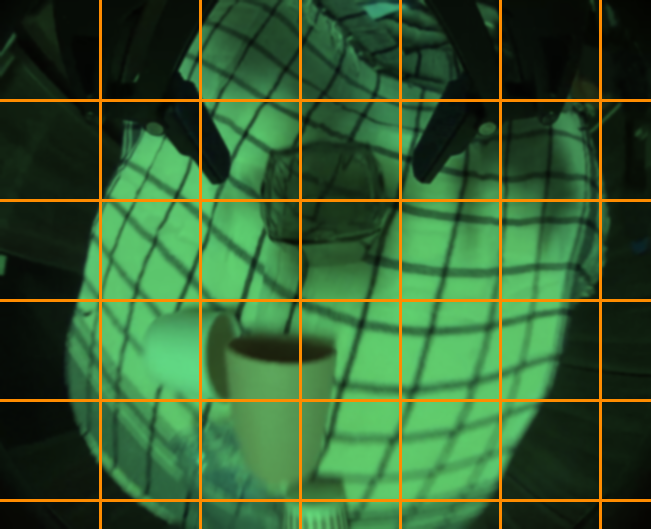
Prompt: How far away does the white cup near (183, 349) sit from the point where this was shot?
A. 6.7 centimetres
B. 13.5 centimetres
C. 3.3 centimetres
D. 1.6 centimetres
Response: B.

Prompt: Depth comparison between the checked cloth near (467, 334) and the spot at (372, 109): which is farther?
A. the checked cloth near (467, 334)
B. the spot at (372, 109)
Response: B.

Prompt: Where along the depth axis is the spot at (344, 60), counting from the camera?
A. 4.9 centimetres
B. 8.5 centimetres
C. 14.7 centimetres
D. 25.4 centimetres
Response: D.

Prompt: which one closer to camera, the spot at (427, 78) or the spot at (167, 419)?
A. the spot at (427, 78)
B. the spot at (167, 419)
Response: B.

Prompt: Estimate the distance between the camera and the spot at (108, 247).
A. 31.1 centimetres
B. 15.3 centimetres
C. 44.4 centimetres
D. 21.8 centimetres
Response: D.

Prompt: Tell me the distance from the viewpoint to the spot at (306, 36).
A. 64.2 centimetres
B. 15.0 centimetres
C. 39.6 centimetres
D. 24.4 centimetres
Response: D.

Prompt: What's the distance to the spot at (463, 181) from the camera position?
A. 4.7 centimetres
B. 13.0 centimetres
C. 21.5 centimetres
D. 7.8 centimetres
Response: C.

